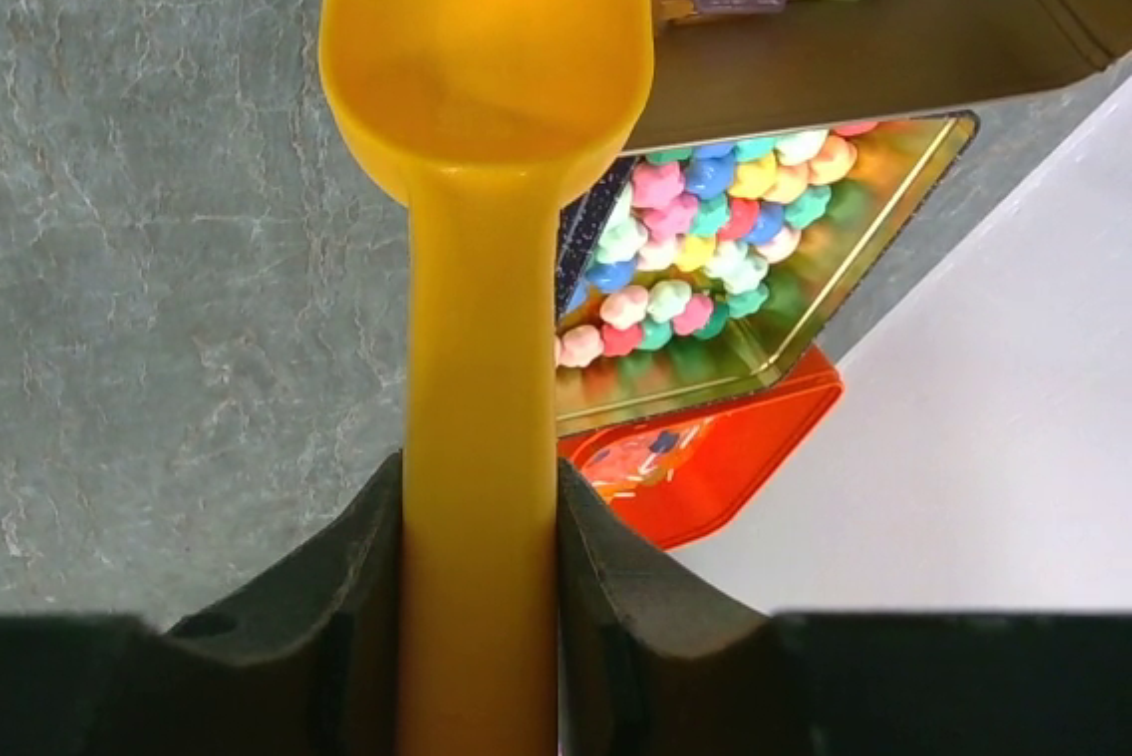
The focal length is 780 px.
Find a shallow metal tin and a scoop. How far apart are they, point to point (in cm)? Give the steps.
Shallow metal tin: pixel (907, 152), depth ≈ 33.4 cm
Scoop: pixel (487, 32), depth ≈ 10.7 cm
Difference in the image plane ≈ 18.6 cm
Depth difference = 33.4 - 10.7 = 22.7 cm
Straight-line distance = √(difference in the image plane² + depth difference²) = √(18.6² + 22.7²) = 29.3 cm
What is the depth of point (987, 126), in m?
0.409
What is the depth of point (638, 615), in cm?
7.7
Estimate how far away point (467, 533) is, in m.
0.103
